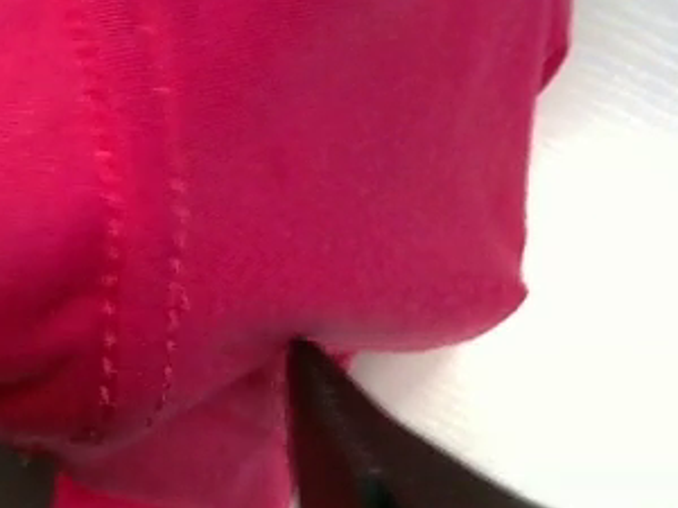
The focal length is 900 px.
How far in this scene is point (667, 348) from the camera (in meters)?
0.236

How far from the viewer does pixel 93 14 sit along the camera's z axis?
0.096m

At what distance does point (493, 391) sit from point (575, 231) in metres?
0.047

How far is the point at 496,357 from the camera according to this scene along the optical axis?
0.774 ft

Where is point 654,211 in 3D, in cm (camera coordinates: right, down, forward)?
(8.0, -1.1, 24.4)

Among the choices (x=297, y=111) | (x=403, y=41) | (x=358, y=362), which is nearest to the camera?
(x=297, y=111)

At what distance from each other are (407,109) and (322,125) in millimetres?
24

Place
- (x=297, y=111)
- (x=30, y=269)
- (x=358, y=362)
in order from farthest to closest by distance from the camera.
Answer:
1. (x=358, y=362)
2. (x=297, y=111)
3. (x=30, y=269)

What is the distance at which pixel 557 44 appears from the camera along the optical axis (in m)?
0.245

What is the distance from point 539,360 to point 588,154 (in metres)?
0.056

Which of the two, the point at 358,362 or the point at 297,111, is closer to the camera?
the point at 297,111

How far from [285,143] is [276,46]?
0.042ft

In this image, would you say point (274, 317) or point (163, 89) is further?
point (274, 317)

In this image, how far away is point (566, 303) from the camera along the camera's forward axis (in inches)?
9.40

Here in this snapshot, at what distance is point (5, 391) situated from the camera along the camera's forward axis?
0.319 ft

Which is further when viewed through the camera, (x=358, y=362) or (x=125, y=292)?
(x=358, y=362)

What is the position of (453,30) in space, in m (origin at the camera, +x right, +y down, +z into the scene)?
(0.019, -0.038, 0.156)

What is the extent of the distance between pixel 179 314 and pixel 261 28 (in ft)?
0.126

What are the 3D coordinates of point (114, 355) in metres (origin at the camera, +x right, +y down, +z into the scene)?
(-0.025, 0.011, 0.099)

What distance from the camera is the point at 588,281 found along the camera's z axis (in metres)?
0.240

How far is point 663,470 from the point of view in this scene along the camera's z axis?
23.1 cm

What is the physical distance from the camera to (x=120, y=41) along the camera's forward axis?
0.097 meters

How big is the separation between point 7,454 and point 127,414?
18mm
